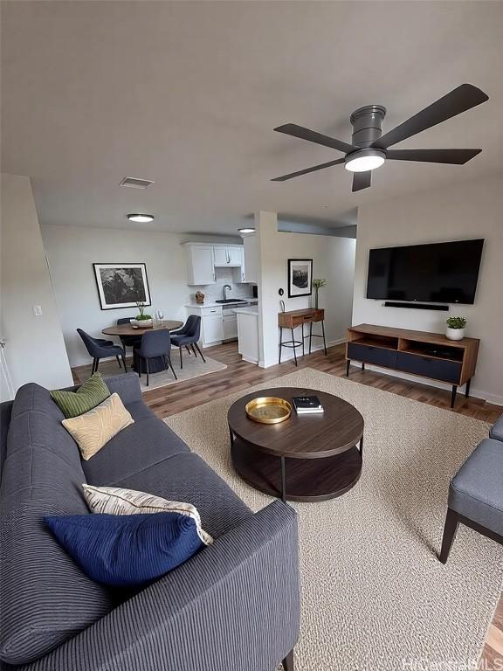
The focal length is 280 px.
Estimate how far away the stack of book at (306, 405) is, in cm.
211.5
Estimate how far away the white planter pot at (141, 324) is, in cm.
444.9
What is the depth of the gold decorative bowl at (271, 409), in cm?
216.6
